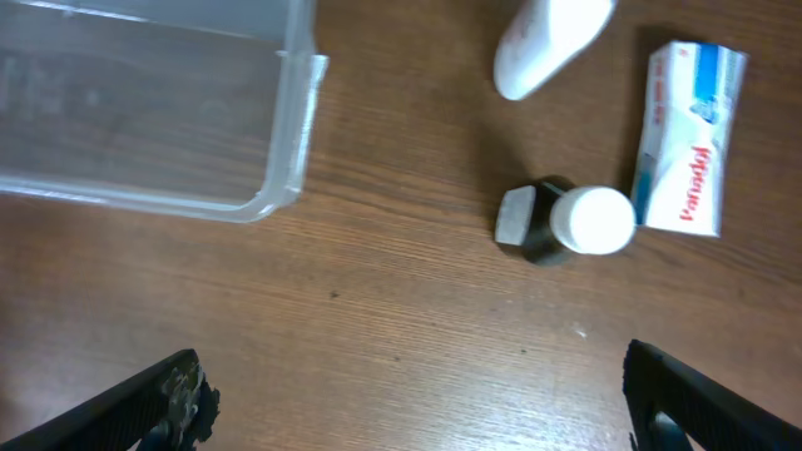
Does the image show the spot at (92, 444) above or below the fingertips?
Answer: In the image, the spot at (92, 444) is below the fingertips.
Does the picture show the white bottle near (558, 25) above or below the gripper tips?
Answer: The white bottle near (558, 25) appears above the gripper tips in the picture.
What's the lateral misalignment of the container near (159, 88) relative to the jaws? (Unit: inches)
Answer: For the container near (159, 88): 6.5 inches left.
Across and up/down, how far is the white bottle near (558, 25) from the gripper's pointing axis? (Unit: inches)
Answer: Shift 3.0 inches right and 3.1 inches up.
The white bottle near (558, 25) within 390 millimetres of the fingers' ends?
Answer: yes
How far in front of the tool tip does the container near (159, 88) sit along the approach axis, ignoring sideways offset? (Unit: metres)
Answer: Approx. 0.218 metres.
